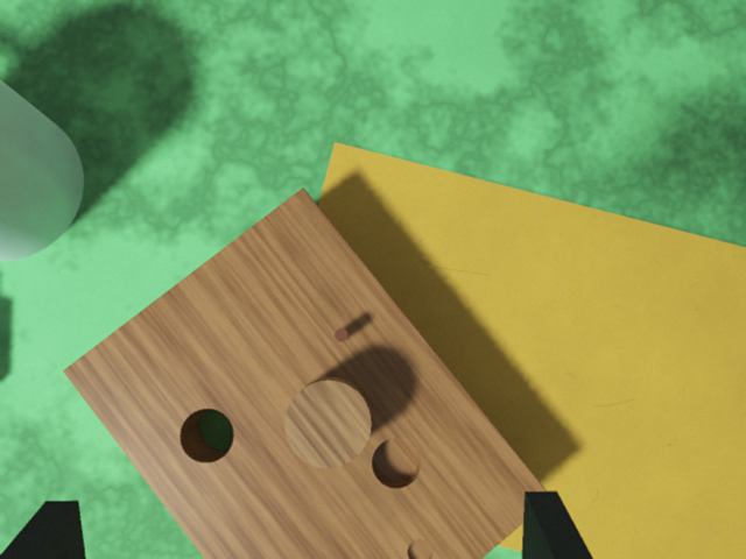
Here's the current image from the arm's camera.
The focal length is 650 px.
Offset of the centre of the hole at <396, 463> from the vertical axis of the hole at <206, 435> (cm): 9.7
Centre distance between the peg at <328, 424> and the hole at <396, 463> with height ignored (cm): 4.1
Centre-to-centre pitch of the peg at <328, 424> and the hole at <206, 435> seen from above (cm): 6.3
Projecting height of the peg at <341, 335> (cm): 1.9
